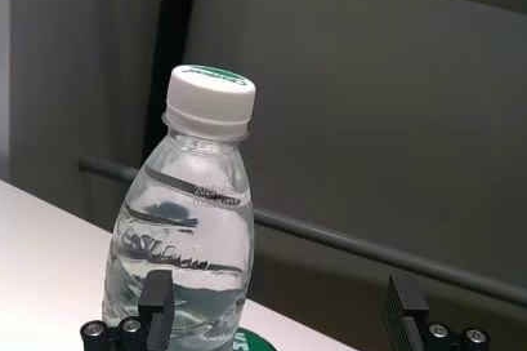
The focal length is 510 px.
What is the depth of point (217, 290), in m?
0.193
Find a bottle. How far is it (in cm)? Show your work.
Position in the image: (186, 249)
Opposite edges: (118, 218), (252, 249)
Apparent size = √((252 − 118)² + (249 − 218)²) = 138 px
Actual size ≈ 5.4 cm
Depth = focal length × actual size / apparent size = 510 × 5.4 / 138 = 20.0 cm
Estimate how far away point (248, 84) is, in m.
0.179
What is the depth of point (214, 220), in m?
0.184
